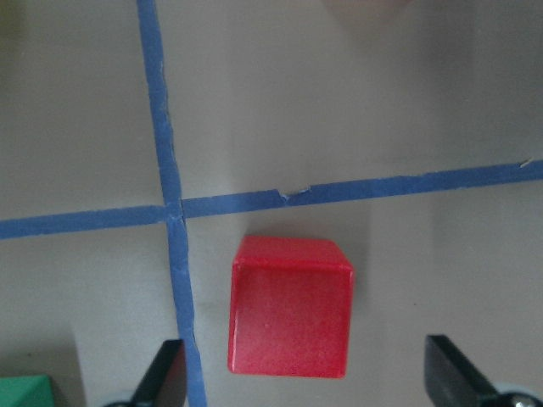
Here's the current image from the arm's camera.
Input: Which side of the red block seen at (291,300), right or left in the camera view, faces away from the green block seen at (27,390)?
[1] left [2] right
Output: 2
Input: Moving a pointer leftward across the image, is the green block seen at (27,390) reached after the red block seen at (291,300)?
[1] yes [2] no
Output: 1
